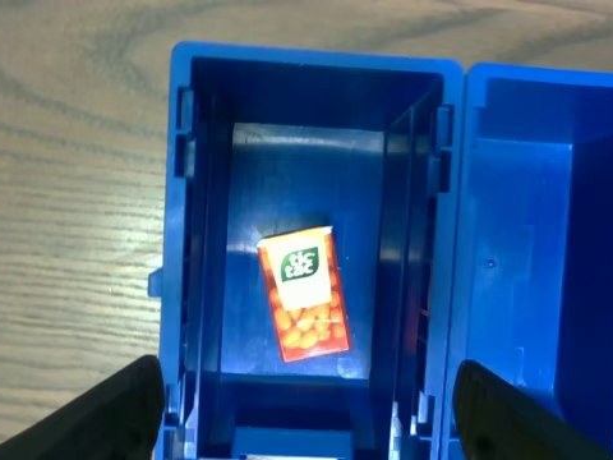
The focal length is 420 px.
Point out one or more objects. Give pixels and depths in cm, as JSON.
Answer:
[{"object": "orange candy box", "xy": [308, 293], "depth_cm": 19.4}]

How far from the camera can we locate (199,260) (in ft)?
0.515

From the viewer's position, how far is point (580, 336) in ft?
0.688

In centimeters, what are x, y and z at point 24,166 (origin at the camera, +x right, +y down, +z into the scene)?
(-14.8, -3.3, 21.4)

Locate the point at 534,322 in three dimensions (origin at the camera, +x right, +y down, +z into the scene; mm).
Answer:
(124, 50, 226)

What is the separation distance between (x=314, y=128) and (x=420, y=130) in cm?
7.0

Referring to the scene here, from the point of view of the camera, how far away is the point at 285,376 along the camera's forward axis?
0.715 ft

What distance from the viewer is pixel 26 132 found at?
214 mm

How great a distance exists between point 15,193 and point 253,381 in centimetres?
15.9

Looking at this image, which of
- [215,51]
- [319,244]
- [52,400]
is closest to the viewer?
[215,51]

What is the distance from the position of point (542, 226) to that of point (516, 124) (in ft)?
0.207

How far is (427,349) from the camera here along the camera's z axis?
0.140 meters

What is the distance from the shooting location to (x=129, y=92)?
216 millimetres

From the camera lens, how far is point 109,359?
0.713 ft

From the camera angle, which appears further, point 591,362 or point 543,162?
point 543,162

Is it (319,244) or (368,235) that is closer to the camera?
(319,244)

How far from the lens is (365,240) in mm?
220

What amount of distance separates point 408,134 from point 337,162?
0.162 feet
